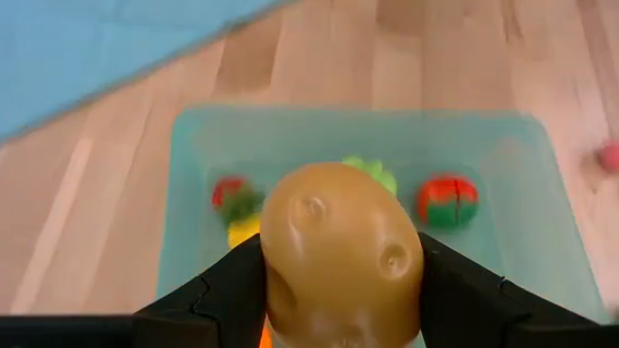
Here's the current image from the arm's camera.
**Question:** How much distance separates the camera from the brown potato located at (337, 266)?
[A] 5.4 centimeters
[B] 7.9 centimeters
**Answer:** [B] 7.9 centimeters

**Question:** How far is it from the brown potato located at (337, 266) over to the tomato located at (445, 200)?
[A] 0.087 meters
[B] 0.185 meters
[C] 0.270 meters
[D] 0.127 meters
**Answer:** [B] 0.185 meters

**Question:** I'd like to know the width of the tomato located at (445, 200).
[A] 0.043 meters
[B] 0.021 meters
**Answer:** [A] 0.043 meters

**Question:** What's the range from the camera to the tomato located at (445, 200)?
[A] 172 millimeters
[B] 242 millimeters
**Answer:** [B] 242 millimeters

